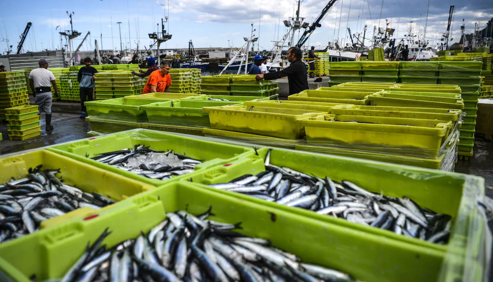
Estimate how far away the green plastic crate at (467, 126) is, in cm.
644.5
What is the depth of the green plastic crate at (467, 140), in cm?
652.3
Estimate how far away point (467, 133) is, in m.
6.492
